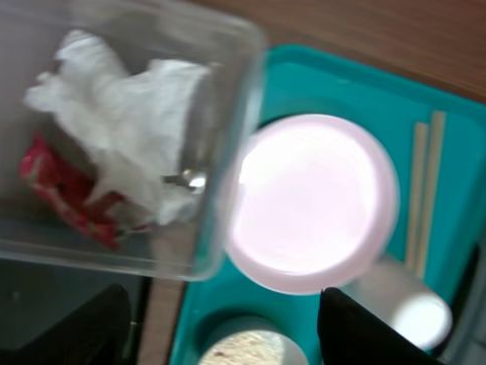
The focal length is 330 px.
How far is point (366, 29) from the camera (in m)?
0.33
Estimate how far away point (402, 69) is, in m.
0.34
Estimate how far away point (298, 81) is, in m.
0.33
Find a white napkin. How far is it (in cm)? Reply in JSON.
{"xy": [119, 112], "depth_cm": 27.0}
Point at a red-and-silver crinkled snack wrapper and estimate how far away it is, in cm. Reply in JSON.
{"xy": [61, 184], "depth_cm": 26.5}
